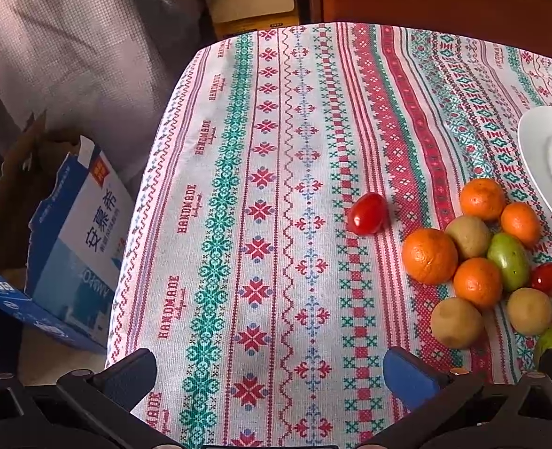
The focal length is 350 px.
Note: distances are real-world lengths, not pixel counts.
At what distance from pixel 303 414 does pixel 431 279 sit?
9.9cm

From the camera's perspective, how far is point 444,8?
11.99 inches

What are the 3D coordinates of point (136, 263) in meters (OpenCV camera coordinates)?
(-0.089, 0.023, 0.211)

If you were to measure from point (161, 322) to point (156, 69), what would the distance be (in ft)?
1.25

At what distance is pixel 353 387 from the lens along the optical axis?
0.521ft

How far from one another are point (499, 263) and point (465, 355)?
57mm

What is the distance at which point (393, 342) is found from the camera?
0.17 meters

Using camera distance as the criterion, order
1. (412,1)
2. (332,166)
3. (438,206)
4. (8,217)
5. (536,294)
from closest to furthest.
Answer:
(536,294)
(438,206)
(332,166)
(412,1)
(8,217)

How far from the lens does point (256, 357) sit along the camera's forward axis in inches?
6.73

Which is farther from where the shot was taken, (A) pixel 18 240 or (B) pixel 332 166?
(A) pixel 18 240

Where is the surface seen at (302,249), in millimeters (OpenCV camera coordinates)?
(16, 15, 209)

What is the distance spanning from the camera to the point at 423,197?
0.726 feet

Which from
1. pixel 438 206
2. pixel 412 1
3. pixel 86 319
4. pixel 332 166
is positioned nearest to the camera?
pixel 438 206

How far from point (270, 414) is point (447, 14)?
0.42 m

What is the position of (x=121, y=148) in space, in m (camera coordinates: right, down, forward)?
(-0.239, -0.124, 0.505)

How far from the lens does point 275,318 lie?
18.5 centimetres

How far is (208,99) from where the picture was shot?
305mm

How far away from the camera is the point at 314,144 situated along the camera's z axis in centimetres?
26.0

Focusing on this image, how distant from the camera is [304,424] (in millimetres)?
148

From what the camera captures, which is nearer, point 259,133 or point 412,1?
point 259,133

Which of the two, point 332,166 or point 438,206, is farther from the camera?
point 332,166

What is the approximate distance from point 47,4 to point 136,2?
119mm

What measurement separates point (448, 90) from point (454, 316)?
0.24 metres
